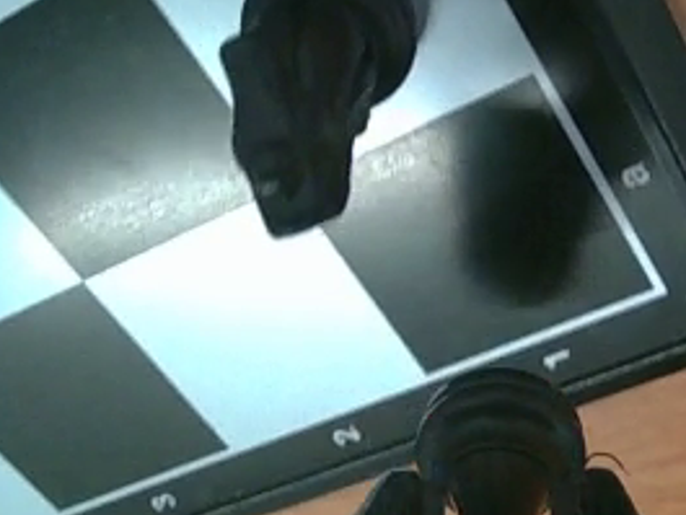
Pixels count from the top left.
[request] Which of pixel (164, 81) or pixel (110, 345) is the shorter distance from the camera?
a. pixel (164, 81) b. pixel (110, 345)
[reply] a.
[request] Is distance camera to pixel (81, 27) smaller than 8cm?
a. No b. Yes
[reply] a.
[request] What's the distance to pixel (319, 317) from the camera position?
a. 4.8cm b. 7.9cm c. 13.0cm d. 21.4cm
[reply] c.
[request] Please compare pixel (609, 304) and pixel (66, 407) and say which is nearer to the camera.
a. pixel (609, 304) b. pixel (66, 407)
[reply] a.
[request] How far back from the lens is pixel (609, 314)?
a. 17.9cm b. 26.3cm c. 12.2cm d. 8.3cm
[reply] c.
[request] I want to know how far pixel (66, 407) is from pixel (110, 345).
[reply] 1.4cm.
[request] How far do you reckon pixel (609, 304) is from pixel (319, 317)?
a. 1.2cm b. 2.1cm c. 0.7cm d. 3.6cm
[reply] d.
